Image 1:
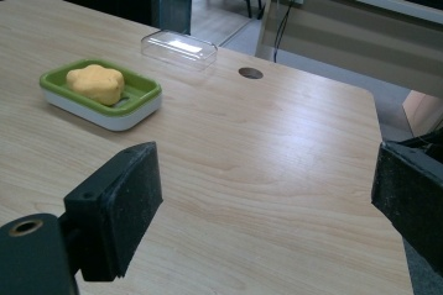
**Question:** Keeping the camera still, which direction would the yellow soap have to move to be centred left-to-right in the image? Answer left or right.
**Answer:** right

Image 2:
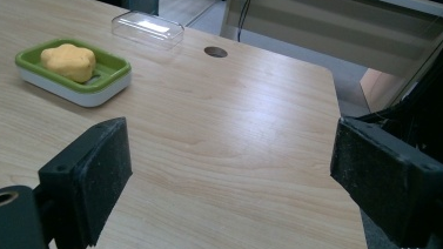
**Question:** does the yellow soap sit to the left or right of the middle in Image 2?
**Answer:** left

